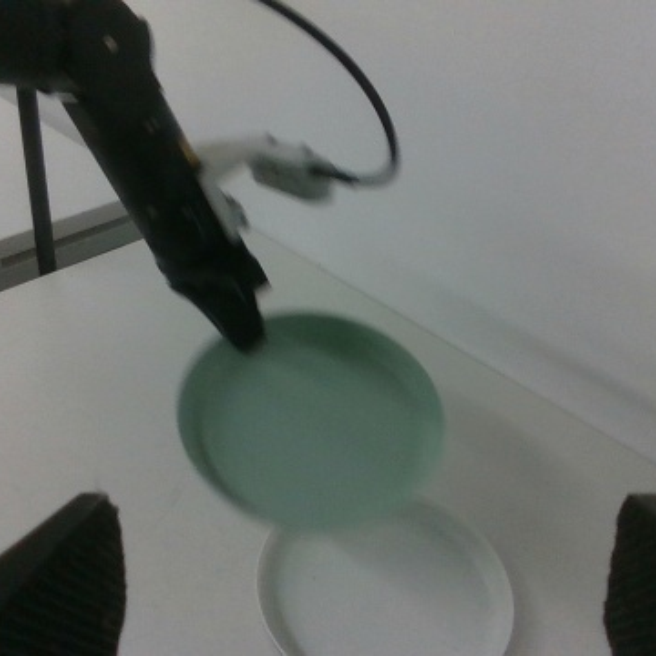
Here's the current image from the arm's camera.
Q: Tell me the along-axis distance from the gripper's tips to the green bowl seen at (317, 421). Roughly is fine.
A: The green bowl: 41 cm.
Q: Would lining up on the green bowl mean heading right? (yes/no)
A: no
